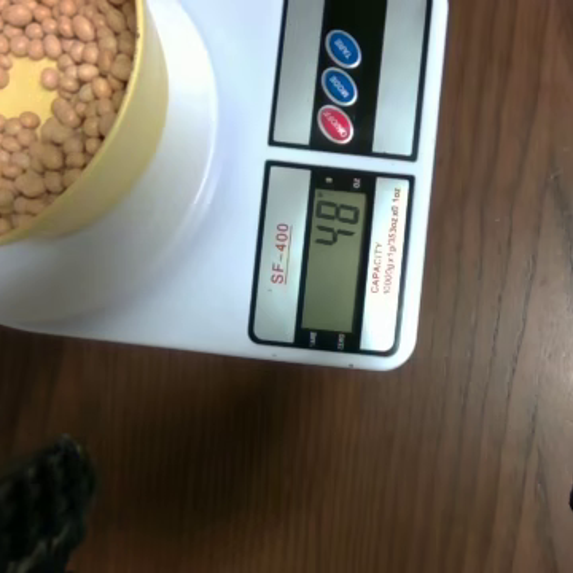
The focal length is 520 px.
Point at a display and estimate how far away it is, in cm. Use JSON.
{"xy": [339, 206], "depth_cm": 19.6}
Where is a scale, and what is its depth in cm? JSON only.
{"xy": [250, 261], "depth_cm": 19.4}
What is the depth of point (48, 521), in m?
0.085
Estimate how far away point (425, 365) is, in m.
0.205
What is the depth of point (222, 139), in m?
0.196
